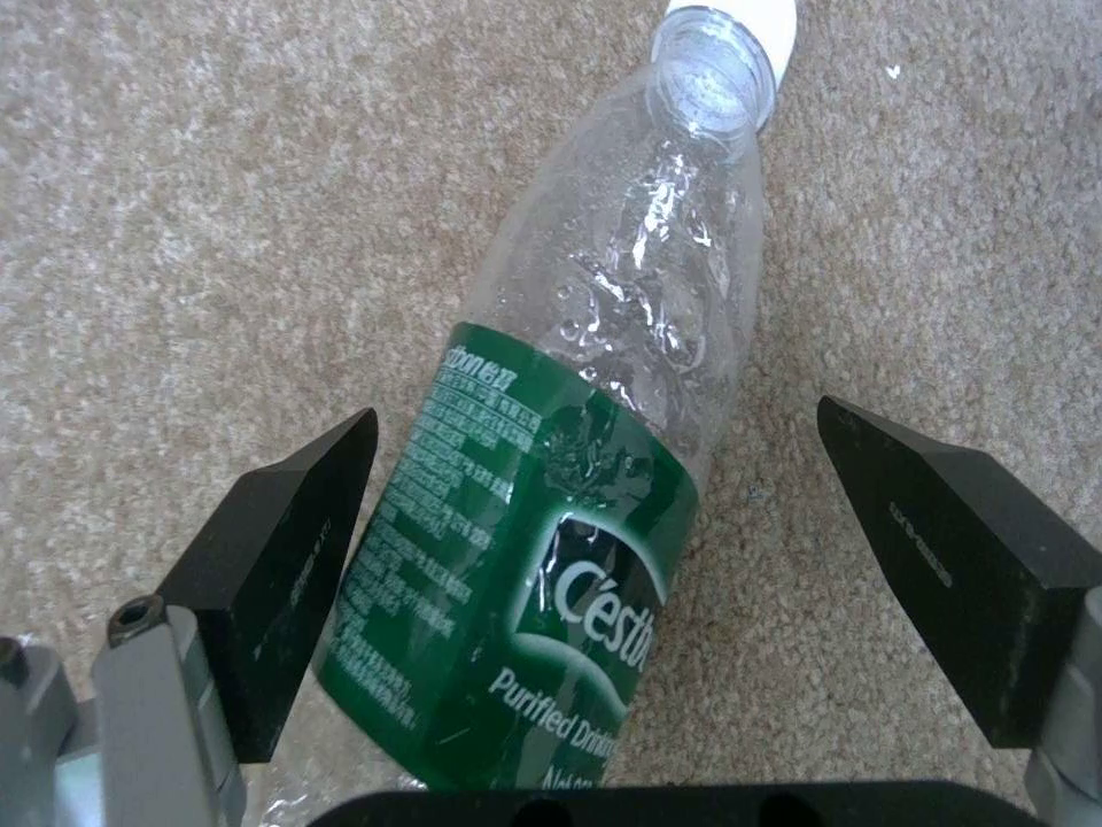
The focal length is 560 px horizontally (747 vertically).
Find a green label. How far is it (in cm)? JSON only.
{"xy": [506, 584], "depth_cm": 8.2}
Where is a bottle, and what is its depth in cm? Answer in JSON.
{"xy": [488, 647], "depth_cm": 8.1}
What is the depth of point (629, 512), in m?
0.09
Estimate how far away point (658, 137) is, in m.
0.12
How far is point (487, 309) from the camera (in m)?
0.10
